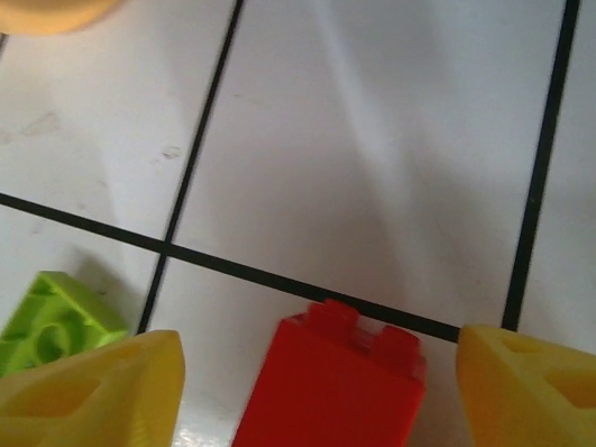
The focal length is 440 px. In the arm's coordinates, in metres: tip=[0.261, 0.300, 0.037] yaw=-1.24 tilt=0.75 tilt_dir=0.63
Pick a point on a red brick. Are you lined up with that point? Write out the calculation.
Red brick: pixel (337, 414)
Where the gripper would land if it went straight down: (318, 352)
Error right in the picture ~ 0.005 m
Error up in the picture ~ -0.011 m
Picture right, in the arm's axes = (cos(yaw), sin(yaw)) = (cos(-1.24), sin(-1.24)) = (0.325, -0.946)
Picture up, in the arm's axes = (-sin(yaw), cos(yaw)) = (0.946, 0.325)
Move = error right * picture right + error up * picture up = 0.005 * (0.325, -0.946) + (-0.011) * (0.946, 0.325) = (-0.009, -0.008) m
New position = tip + move = (0.261, 0.300) + (-0.009, -0.008) = (0.252, 0.292) m
Length of the move = sqrt((-0.009)**2 + (-0.008)**2) = 0.012 m
Lined up (within 0.02 m)? 0.012 < 0.02, so yes
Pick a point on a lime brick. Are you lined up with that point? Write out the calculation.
Lime brick: pixel (45, 336)
Where the gripper would land if it went straight down: (318, 352)
Error right in the picture ~ -0.088 m
Error up in the picture ~ 0.002 m
Picture right, in the arm's axes = (cos(yaw), sin(yaw)) = (cos(-1.24), sin(-1.24)) = (0.325, -0.946)
Picture up, in the arm's axes = (-sin(yaw), cos(yaw)) = (0.946, 0.325)
Move = error right * picture right + error up * picture up = -0.088 * (0.325, -0.946) + 0.002 * (0.946, 0.325) = (-0.027, 0.084) m
New position = tip + move = (0.261, 0.300) + (-0.027, 0.084) = (0.234, 0.384) m
Length of the move = sqrt((-0.027)**2 + 0.084**2) = 0.088 m
Lined up (within 0.02 m)? 0.088 >= 0.02, so no
